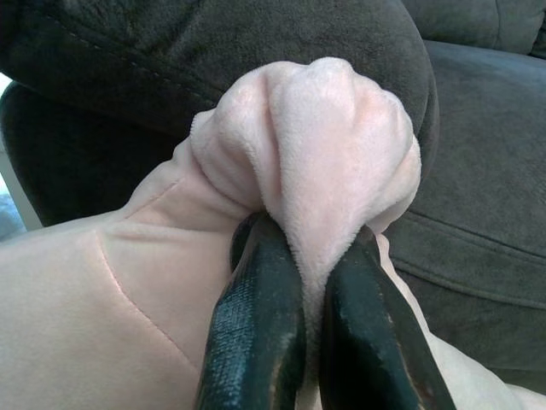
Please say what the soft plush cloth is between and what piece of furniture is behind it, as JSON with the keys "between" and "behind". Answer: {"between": "the two gripper fingers", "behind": "dark grey sofa"}
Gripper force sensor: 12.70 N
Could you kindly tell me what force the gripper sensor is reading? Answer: The gripper force sensor is reading 12.70 N.
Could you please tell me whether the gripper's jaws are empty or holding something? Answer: Holding something
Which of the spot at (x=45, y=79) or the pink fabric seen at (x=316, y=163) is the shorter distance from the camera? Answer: The pink fabric seen at (x=316, y=163)
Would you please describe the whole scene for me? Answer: A gripper with two dark, worn fingers is seen from above, pinching a soft, pale pink piece of fabric so that it bunches up beyond the fingertips. Behind it is a dark grey upholstered sofa with visible seams. A bright area shows at the left edge of the photo.
